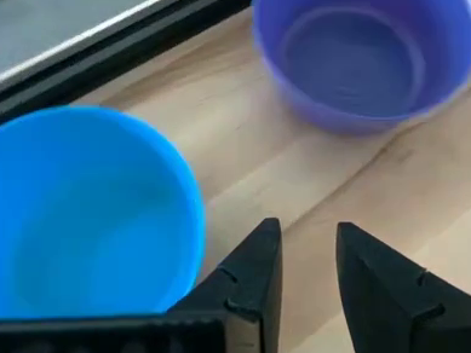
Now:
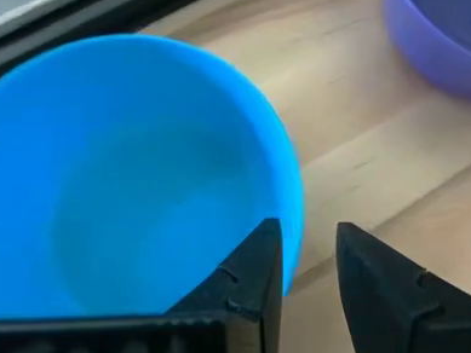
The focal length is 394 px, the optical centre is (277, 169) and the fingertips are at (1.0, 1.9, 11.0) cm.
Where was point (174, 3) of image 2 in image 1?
[101, 79]
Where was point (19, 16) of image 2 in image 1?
out of view
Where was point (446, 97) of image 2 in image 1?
[323, 133]
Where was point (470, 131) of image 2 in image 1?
[342, 157]
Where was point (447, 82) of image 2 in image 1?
[320, 123]
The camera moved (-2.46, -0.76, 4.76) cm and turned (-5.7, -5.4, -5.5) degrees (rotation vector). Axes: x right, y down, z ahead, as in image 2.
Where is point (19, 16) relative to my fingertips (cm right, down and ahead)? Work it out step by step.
Match in image 1: out of view, so can't triangulate
Estimated depth: about 16.9 cm
Right of the camera: about -11.2 cm
Down from the camera: about -6.7 cm
Offset = (right, down, depth) - fingertips = (-11.2, -6.7, 16.9) - (1.0, 1.9, 11.0) = (-12.2, -8.6, 5.9) cm
Between the fingers? no
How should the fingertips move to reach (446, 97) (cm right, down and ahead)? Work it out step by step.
Match in image 1: (323, 133)
Lens distortion: small
With the camera's turn undone = (323, 133) rotated by (5.7, 5.4, 5.5) degrees = (367, 99)
Parallax in x = 367 - 446 = -79 px
Pixels from centre = 367 - 277 = 90 px
Depth = (focal length * move right - pixels from centre * move ahead) / parallax = (394 * (-2.46) - 90 * 4.76) / (-79) = (-969.24 - 428.4) / (-79) = -1397.64 / (-79) = 17.7 cm
Right of the camera = (x - centre x) * depth / focal length = (446 - 277) * 17.7 / 394 = 7.6 cm
Down from the camera = (y - centre y) * depth / focal length = (97 - 169) * 17.7 / 394 = -3.2 cm
Offset = (right, down, depth) - fingertips = (7.6, -3.2, 17.7) - (1.0, 1.9, 11.0) = (6.6, -5.1, 6.7) cm
Between the fingers? no
